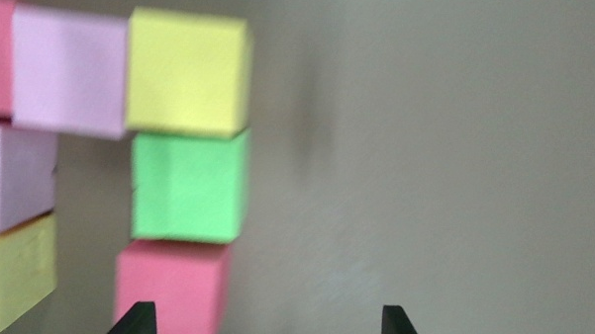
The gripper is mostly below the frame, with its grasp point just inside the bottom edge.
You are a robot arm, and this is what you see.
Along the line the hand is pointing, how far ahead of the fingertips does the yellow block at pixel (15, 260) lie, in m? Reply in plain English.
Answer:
I'd say 0.075 metres.
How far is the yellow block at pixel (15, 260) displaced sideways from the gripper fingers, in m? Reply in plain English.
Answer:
Should be 0.165 metres left.
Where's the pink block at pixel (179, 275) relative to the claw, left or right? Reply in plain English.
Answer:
The pink block at pixel (179, 275)? left.
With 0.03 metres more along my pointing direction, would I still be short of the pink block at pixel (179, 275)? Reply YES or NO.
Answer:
YES
